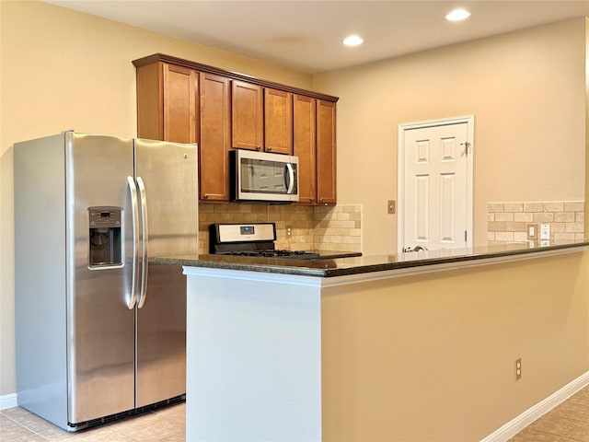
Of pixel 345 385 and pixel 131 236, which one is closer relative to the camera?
pixel 345 385

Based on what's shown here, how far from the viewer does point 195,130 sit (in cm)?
413

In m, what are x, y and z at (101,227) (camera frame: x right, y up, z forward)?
(-1.11, -0.04, 3.22)

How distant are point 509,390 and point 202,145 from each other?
2.64 m

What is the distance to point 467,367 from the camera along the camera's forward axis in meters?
2.67

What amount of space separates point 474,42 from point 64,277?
11.4ft

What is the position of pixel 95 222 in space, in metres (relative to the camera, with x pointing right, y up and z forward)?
(-1.13, -0.01, 3.17)

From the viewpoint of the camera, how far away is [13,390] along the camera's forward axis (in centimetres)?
352

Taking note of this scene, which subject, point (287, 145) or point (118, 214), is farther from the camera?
point (287, 145)

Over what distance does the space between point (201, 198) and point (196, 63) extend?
99 cm

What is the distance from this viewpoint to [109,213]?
322cm

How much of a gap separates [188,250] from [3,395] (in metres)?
1.44

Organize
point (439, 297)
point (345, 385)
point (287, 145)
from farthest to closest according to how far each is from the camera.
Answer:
point (287, 145), point (439, 297), point (345, 385)

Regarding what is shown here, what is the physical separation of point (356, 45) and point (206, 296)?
291 cm

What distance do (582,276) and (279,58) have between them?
9.88 feet

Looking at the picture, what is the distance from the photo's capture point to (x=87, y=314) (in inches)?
124

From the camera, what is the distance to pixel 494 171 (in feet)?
14.2

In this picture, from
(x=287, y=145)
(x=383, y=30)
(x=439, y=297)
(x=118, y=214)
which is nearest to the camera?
(x=439, y=297)

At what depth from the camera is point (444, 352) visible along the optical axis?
2.53 meters

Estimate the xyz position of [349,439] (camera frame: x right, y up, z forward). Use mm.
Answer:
(202, -806, 2055)

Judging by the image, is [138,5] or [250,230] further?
[250,230]

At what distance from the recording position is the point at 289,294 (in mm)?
2059

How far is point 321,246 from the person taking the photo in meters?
5.55
